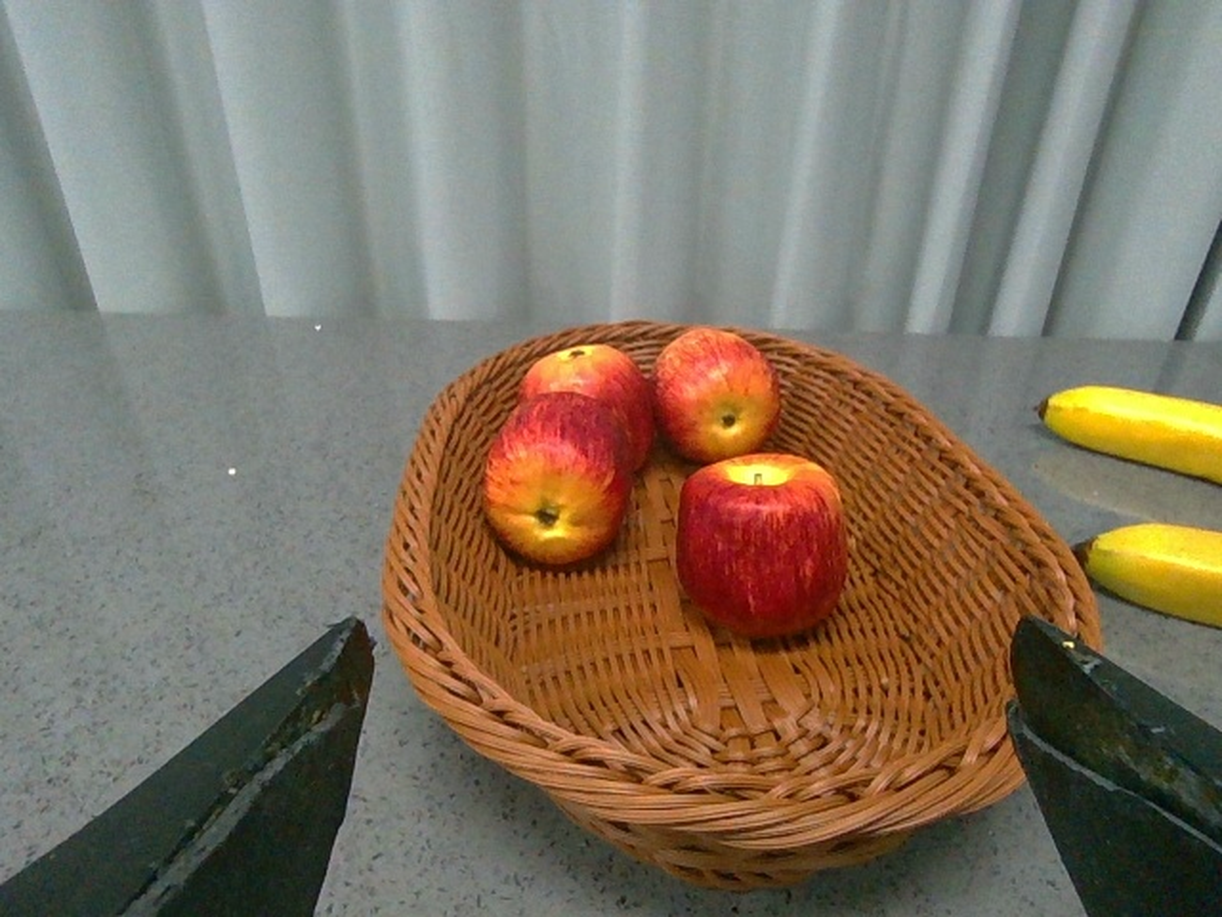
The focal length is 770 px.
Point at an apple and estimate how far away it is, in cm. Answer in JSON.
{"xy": [760, 539], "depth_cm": 26.7}
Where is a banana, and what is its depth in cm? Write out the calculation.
Pixel: (1159, 430)
Endpoints: (1126, 457), (1142, 392)
Apparent span = √((1142 − 1126)² + (457 − 392)²) = 67 px
Physical span ≈ 4.0 cm
Distance from the camera = focal length × physical span / apparent span = 770 × 4.0 / 67 = 46.0 cm
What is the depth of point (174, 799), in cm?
6.7
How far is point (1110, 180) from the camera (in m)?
0.628
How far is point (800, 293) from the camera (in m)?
0.660
